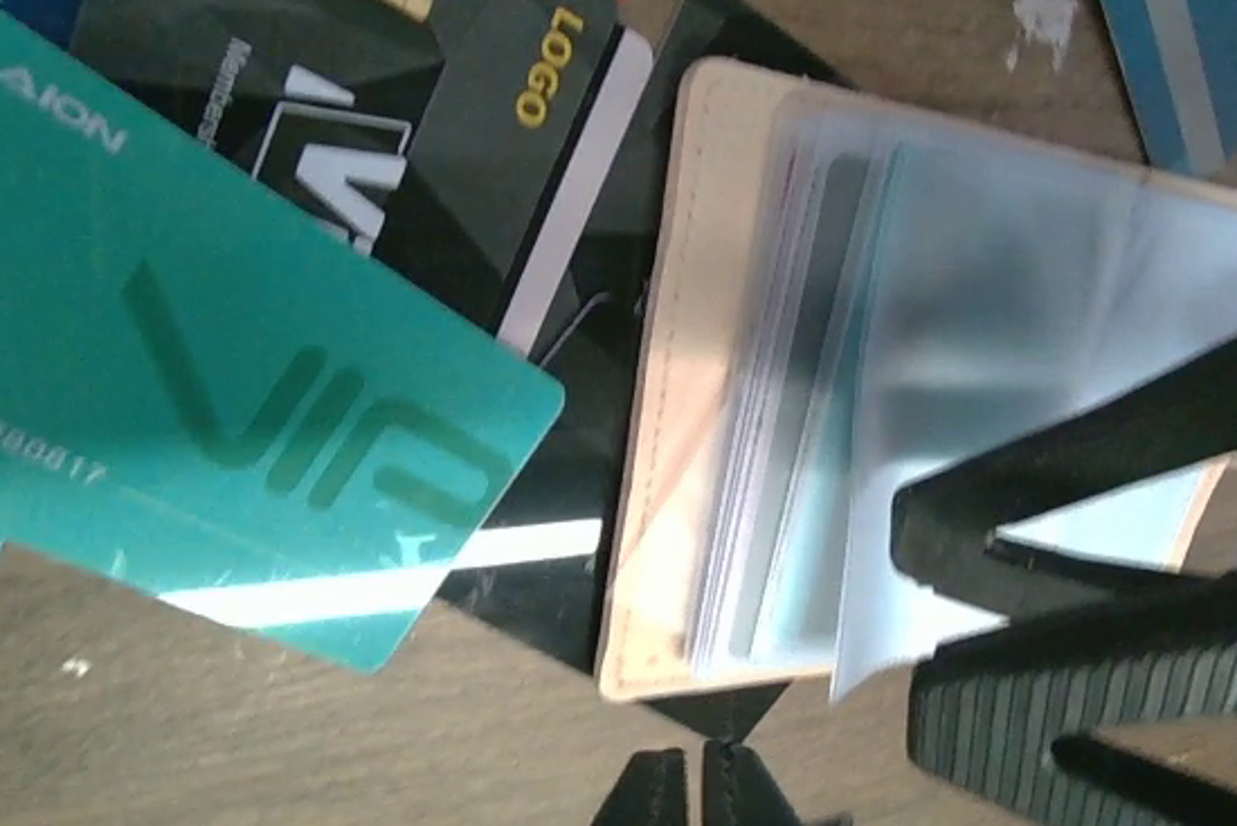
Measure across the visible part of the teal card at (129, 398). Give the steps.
Actual size ≈ 5.4 cm
Opposite edges: (32, 546), (267, 191)
Size in pixels = sqrt((267 - 32)^2 + (546 - 191)^2) = 426 px
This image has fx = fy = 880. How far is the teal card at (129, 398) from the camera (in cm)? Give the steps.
Distance = focal length * actual size / size in pixels = 880 * 5.4 / 426 = 11.2 cm
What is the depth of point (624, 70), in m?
0.12
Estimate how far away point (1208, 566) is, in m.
0.24
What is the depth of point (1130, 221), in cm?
16.5
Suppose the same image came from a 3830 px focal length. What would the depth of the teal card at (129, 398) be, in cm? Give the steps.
Distance = focal length * actual size / size in pixels = 3830 * 5.4 / 426 = 48.5 cm
